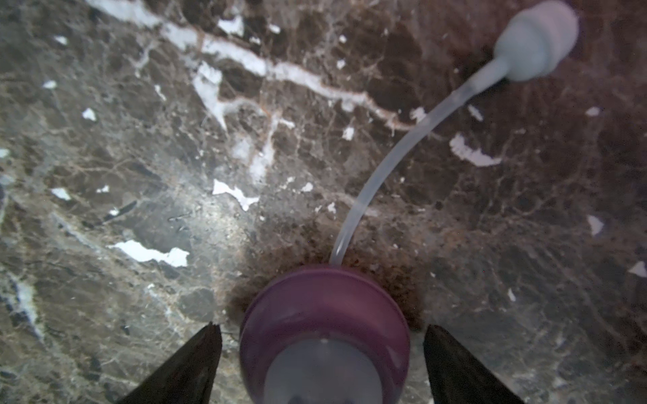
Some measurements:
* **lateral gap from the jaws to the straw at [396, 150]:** 28 mm to the right
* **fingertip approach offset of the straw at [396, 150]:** 24 mm
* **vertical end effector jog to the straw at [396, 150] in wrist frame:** 67 mm up
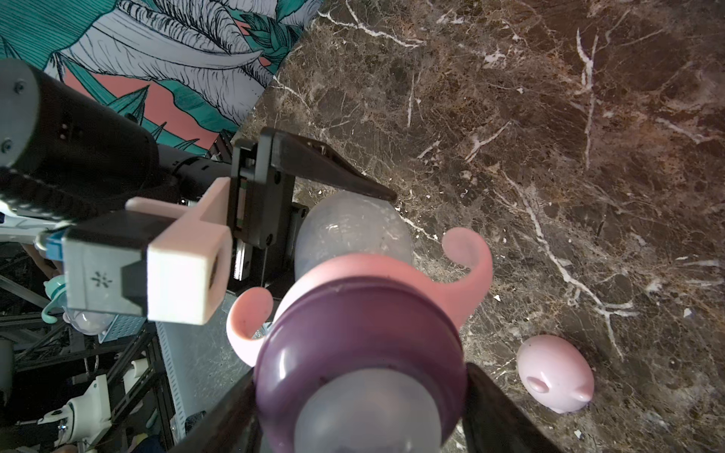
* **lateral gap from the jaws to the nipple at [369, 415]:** 2 mm to the right
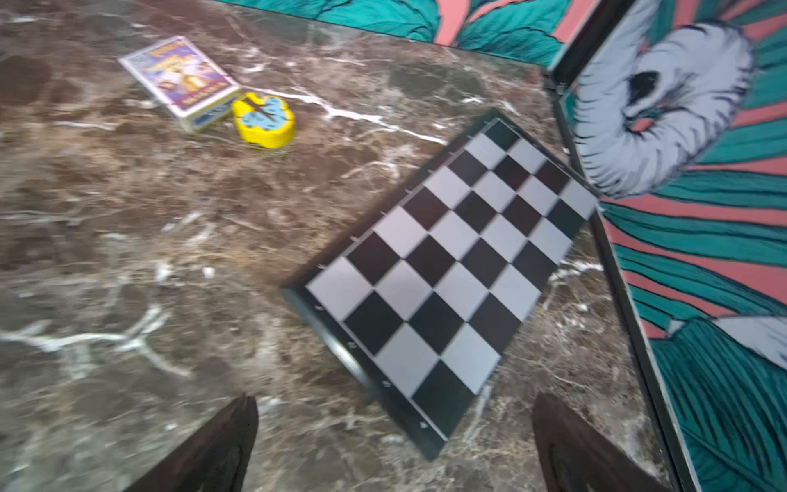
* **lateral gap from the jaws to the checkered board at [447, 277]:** 43 mm to the right
